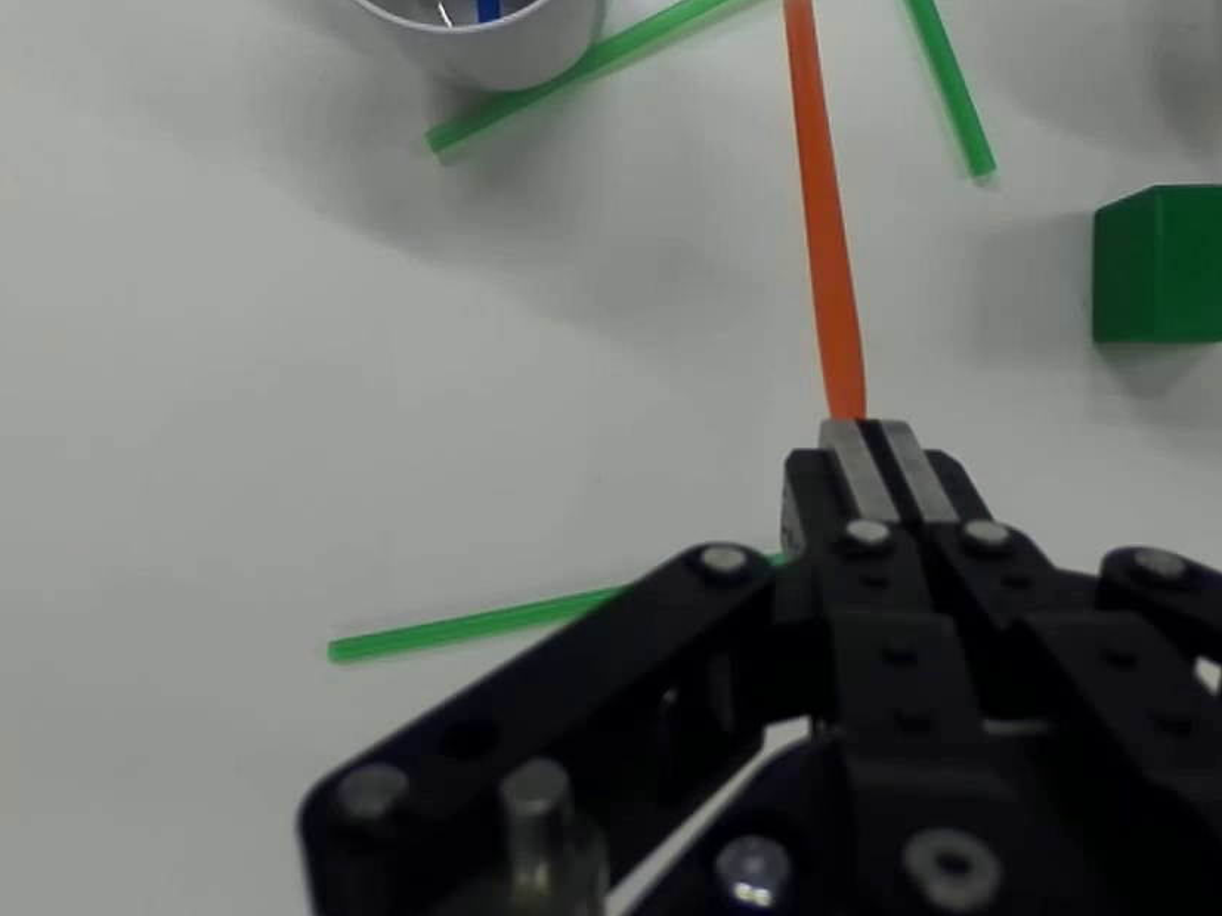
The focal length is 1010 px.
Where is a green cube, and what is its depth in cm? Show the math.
Position in the image: (1213, 263)
Opposite edges: (1197, 184), (1199, 342)
Size in the image = sqrt((1199 - 1197)^2 + (342 - 184)^2) = 158 px
Actual size ≈ 5.1 cm
Depth = focal length * actual size / size in the image = 1010 * 5.1 / 158 = 32.6 cm
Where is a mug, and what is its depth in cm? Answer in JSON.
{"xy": [541, 50], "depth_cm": 32.3}
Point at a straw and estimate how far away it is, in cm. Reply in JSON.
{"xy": [822, 197], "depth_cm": 37.8}
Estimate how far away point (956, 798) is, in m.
0.08
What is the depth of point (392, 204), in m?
0.39
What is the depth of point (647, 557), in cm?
38.5
